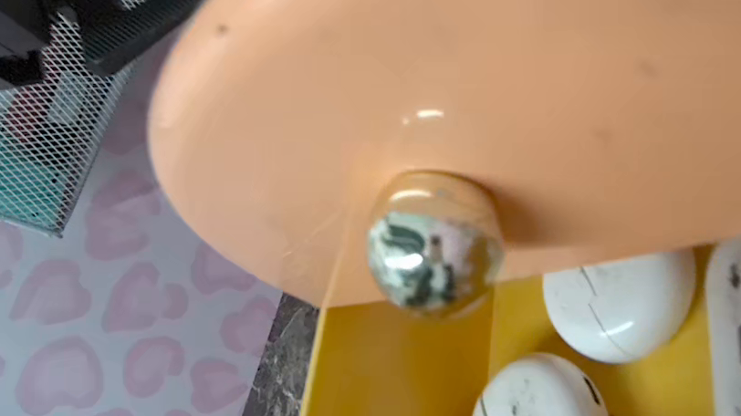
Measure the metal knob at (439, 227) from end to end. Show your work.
True size ≈ 2.0 cm
Endpoints: (416, 313), (454, 176)
Size in the image = sqrt((454 - 416)^2 + (313 - 176)^2) = 142 px
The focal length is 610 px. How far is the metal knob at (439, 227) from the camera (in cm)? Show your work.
Depth = focal length * true size / size in the image = 610 * 2.0 / 142 = 8.6 cm
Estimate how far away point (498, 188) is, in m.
0.093
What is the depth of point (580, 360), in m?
0.200
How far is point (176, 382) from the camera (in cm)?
64.1
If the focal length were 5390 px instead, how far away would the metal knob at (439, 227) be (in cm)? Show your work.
Depth = focal length * true size / size in the image = 5390 * 2.0 / 142 = 75.9 cm
